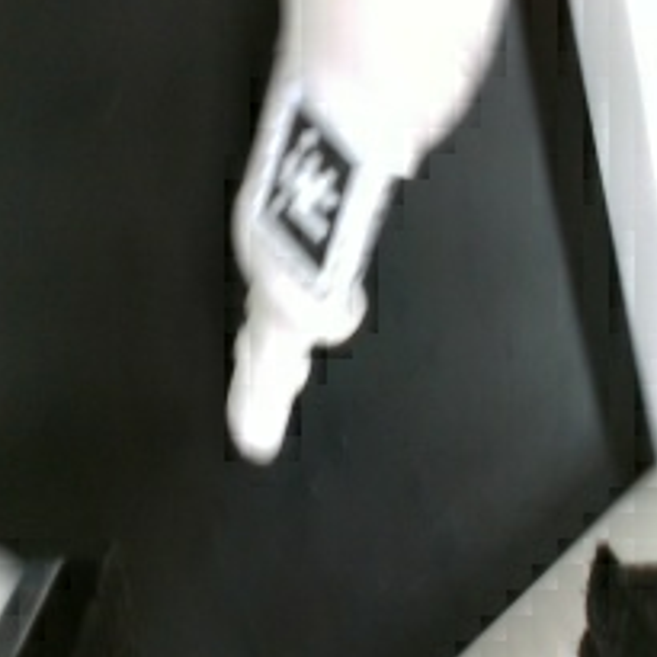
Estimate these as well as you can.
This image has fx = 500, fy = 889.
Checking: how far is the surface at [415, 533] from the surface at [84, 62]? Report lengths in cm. 15.5 cm
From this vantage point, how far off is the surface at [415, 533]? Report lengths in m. 0.205 m
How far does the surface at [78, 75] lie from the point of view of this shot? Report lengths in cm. 16.8 cm
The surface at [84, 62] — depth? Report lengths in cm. 16.8 cm
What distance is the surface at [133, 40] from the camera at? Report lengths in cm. 16.9 cm
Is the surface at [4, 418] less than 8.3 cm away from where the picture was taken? no
